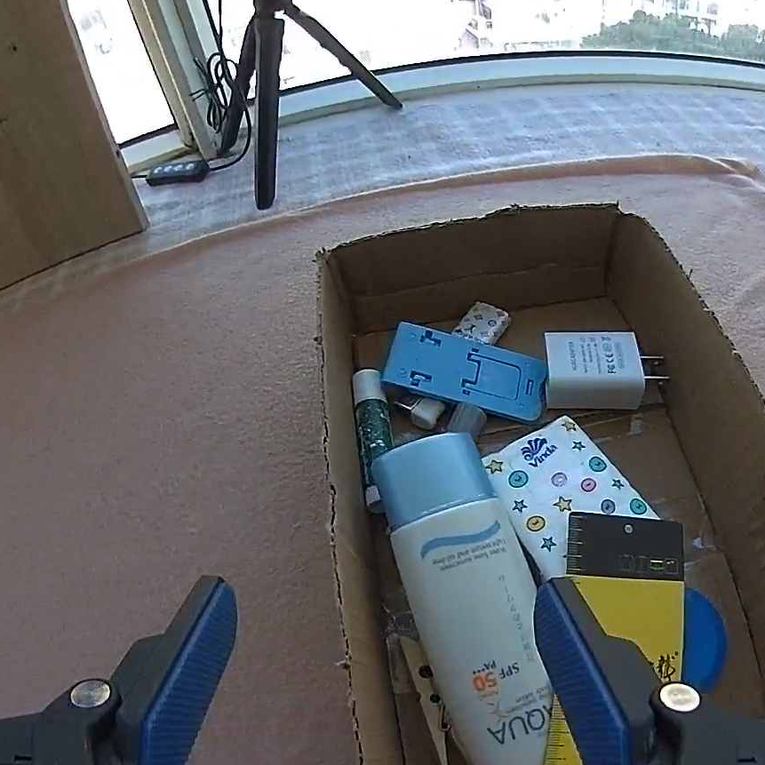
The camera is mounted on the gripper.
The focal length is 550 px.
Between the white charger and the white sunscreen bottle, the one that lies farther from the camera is the white charger.
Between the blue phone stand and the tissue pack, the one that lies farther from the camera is the blue phone stand.
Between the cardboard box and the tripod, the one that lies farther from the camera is the tripod.
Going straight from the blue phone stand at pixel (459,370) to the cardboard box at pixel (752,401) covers 0.137 meters.
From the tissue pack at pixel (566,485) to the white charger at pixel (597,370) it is 0.063 meters.
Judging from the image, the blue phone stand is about 0.079 meters long.
